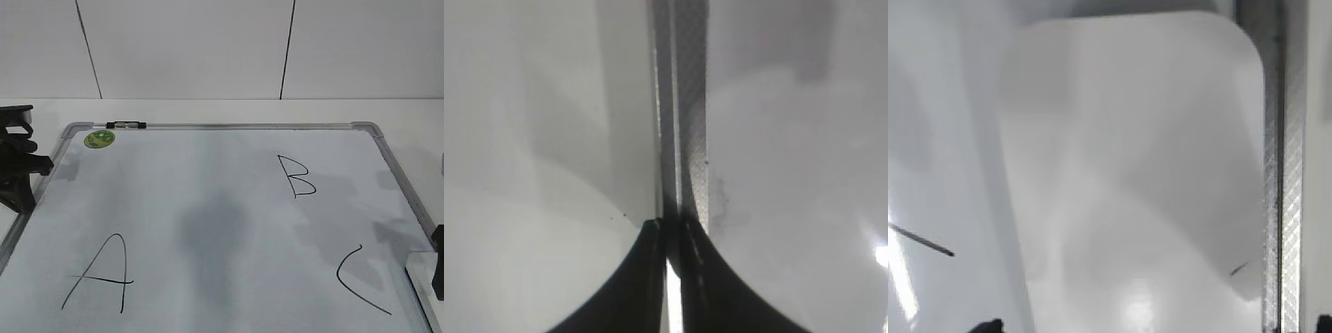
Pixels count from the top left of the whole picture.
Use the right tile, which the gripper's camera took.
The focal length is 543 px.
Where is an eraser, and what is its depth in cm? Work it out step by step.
Pixel: (1138, 228)
Endpoints: (1019, 235), (1262, 233)
Size in pixels = sqrt((1262 - 1019)**2 + (235 - 233)**2) = 243 px
True size ~ 6.0 cm
Depth = focal length * true size / size in pixels = 543 * 6.0 / 243 = 13.4 cm
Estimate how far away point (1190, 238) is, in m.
0.132
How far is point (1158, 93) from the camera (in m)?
0.122
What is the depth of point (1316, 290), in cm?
18.3
